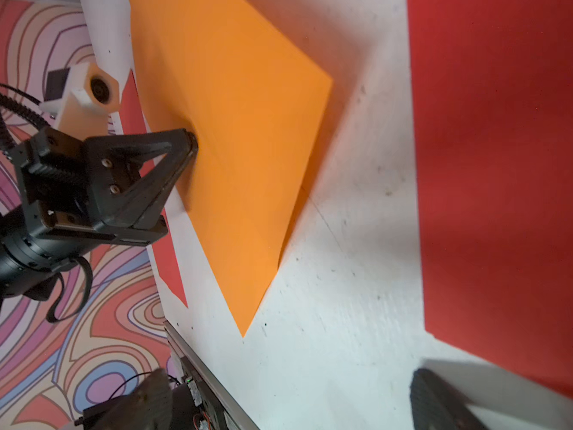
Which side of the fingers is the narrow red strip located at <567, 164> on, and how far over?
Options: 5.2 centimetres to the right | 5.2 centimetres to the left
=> 5.2 centimetres to the right
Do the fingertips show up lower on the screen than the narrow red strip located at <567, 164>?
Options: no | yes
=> yes
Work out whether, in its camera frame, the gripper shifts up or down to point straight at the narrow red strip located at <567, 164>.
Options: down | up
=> up
